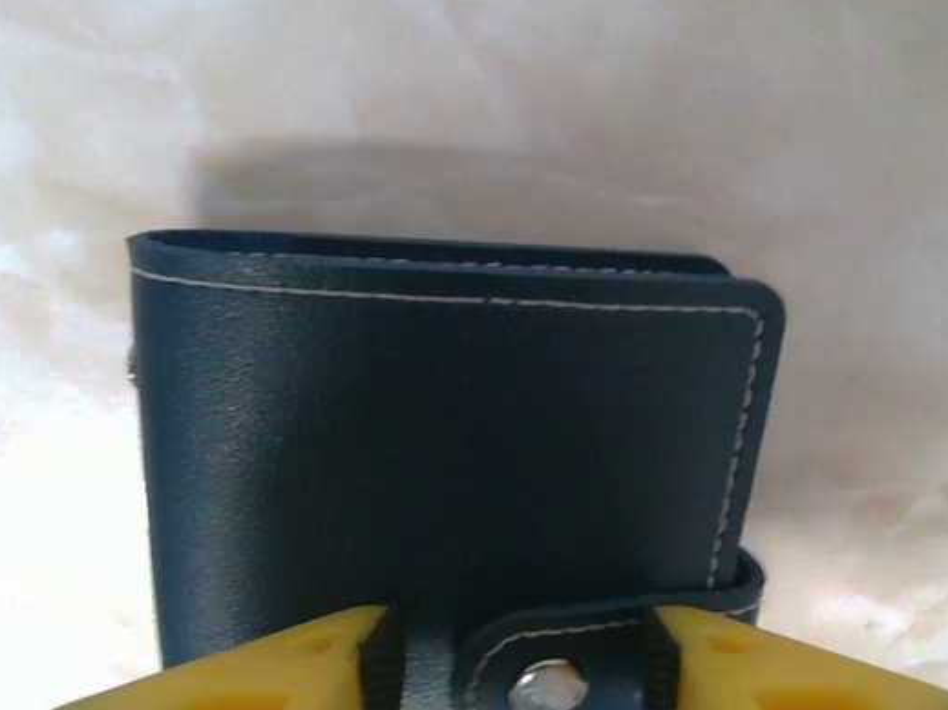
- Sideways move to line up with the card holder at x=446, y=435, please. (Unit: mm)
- left: 9 mm
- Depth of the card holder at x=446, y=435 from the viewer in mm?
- about 85 mm
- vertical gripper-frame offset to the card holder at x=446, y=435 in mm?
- up: 28 mm
